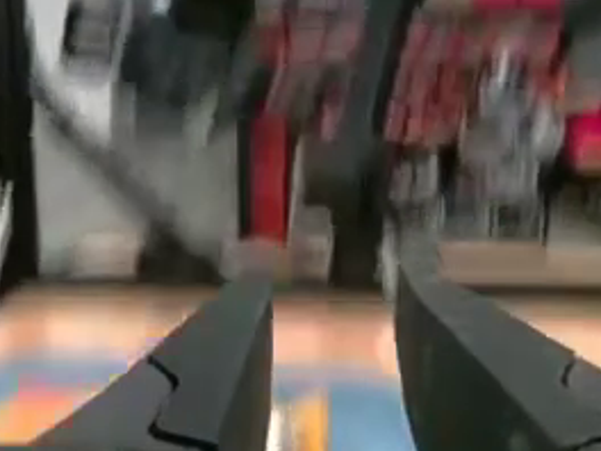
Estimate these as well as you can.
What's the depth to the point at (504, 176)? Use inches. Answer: 88.5
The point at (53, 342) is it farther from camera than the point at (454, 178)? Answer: No.
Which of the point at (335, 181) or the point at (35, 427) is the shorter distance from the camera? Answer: point at (35, 427)
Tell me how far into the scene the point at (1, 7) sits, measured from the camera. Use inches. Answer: 27.4
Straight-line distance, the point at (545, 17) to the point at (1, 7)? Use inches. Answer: 71.0
